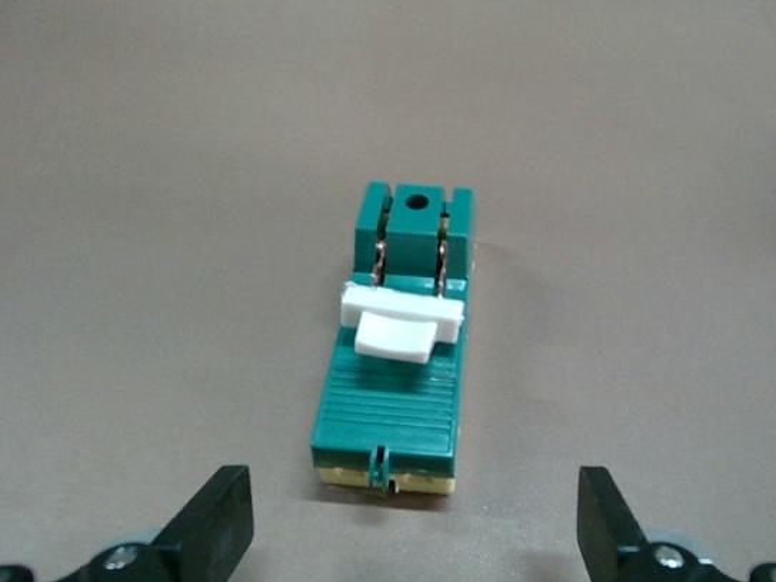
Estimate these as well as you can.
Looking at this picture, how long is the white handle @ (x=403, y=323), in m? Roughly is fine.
0.04 meters
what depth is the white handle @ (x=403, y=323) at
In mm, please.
170 millimeters
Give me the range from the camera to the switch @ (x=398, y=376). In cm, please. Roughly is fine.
17 centimeters
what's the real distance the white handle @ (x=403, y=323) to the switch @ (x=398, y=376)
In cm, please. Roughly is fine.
2 centimeters
